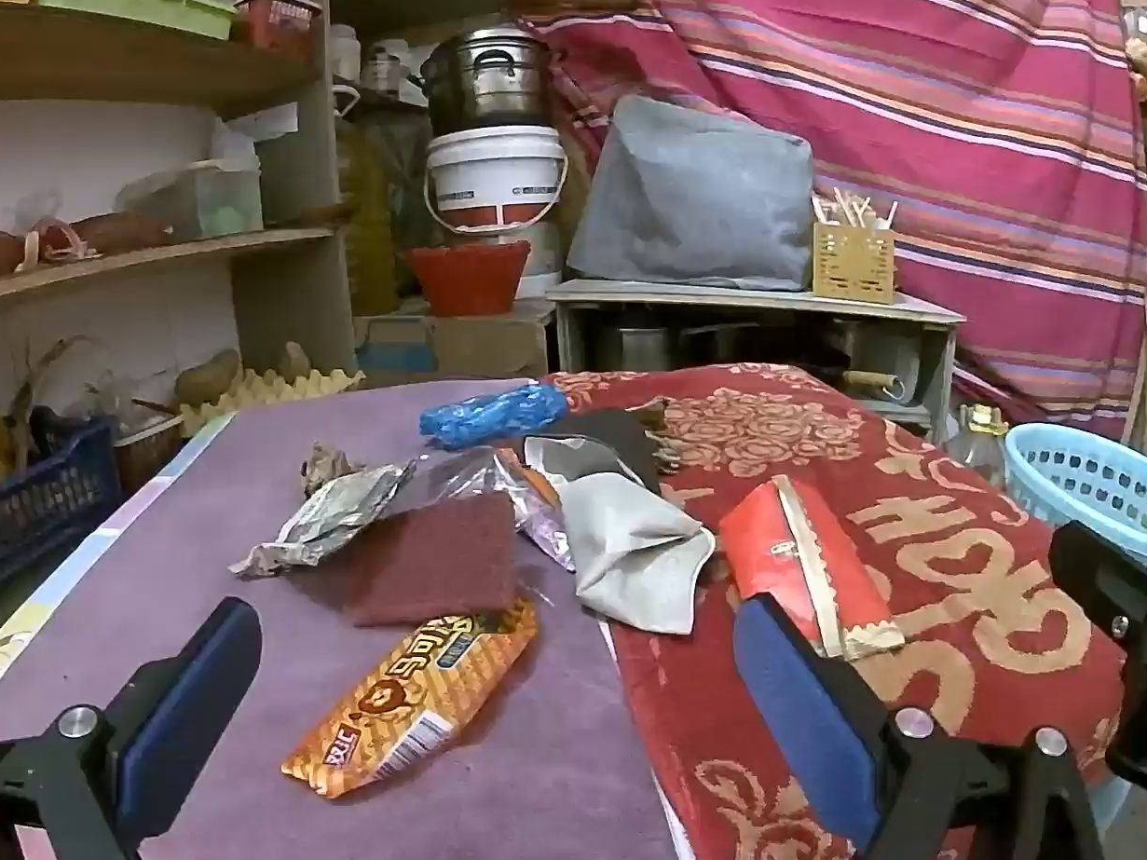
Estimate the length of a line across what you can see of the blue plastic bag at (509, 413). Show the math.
Real size ≈ 12.4 cm
Opposite edges: (422, 434), (565, 400)
Size in pixels = √((565 − 422)² + (434 − 400)²) = 147 px
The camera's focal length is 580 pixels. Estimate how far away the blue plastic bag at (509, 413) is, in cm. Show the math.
Distance = focal length × real size ÷ size in pixels = 580 × 12.4 ÷ 147 = 48.9 cm
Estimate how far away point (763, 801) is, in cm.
15.4
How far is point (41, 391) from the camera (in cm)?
62.6
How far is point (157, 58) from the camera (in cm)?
54.8
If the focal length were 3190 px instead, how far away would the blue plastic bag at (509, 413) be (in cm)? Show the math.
Distance = focal length × real size ÷ size in pixels = 3190 × 12.4 ÷ 147 = 269.1 cm
